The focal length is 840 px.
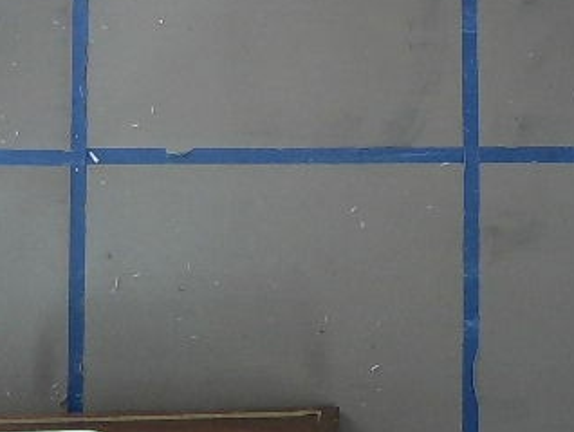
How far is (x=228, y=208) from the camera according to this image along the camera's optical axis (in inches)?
20.60

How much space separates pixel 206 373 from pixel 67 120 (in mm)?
179

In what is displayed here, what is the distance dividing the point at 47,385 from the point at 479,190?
29.2 centimetres

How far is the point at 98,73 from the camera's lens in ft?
1.725

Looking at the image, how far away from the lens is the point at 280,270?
1.714 ft

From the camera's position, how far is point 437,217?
1.681ft

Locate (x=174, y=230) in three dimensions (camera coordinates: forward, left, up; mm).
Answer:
(527, 69, -9)

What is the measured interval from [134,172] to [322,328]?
0.494ft

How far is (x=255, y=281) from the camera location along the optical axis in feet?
1.719

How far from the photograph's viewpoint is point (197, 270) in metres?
0.527

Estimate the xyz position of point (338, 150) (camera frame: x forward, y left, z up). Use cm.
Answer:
(51.6, -3.2, 4.0)

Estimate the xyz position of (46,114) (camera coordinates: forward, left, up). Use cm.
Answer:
(53.0, 15.0, 6.3)

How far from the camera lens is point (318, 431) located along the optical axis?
0.494 m

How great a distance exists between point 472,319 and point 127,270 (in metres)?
0.215

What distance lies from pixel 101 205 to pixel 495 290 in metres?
0.248

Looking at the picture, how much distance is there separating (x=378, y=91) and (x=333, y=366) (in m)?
0.171

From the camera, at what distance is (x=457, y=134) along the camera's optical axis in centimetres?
50.9

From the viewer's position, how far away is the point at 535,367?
0.512 metres
